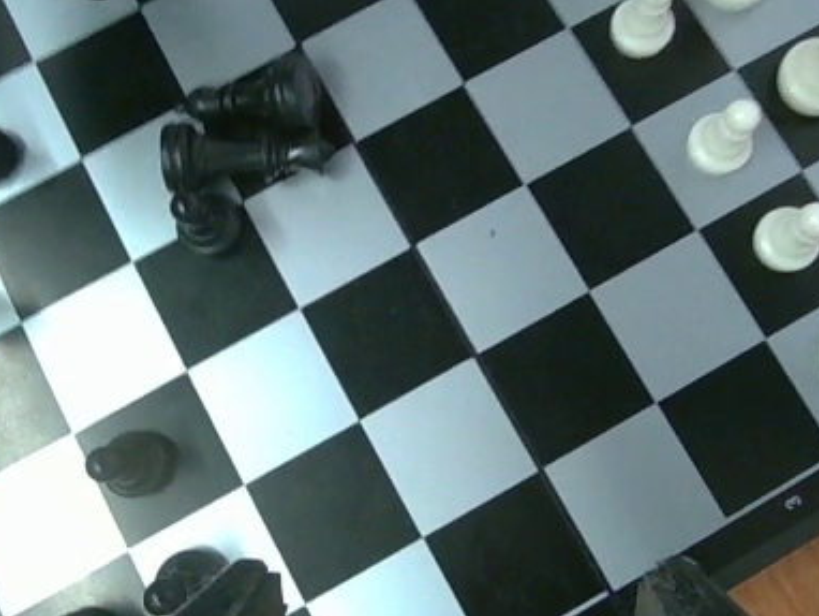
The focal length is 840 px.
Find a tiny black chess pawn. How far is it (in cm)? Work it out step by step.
Position in the image: (136, 466)
Edges: (86, 464), (174, 464)
Size in the image = 174 - 86 = 88 px
Actual size ≈ 2.0 cm
Distance from the camera = focal length · actual size / size in the image = 840 · 2.0 / 88 = 19.1 cm
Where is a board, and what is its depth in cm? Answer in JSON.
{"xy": [492, 370], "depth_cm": 20.5}
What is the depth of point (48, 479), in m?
0.203
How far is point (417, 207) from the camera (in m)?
0.213
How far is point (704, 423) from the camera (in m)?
0.202
